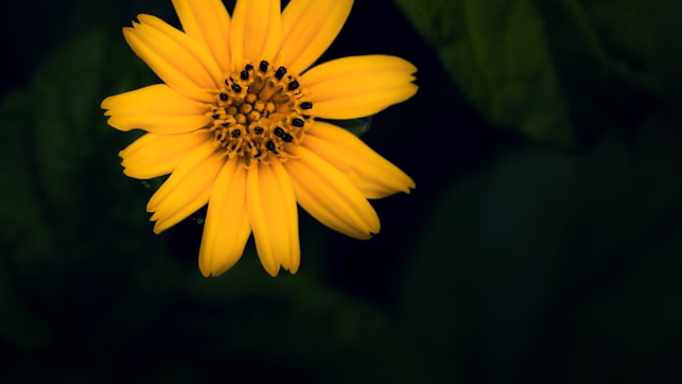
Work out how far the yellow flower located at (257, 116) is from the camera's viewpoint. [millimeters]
105 mm
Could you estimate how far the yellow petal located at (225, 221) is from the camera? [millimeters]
100 mm
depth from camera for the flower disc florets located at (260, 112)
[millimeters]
106 mm
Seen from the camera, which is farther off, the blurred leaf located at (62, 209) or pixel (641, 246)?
pixel (641, 246)
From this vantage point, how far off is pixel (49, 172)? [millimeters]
109 mm
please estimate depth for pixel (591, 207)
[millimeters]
133 mm
